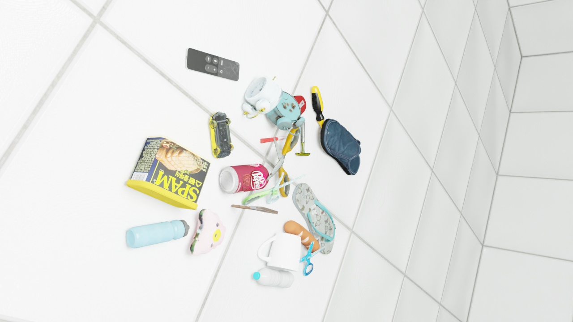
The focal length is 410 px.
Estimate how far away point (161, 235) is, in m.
0.794
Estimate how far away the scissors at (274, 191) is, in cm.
100.4
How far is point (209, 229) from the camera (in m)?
0.875
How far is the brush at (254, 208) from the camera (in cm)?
92.5
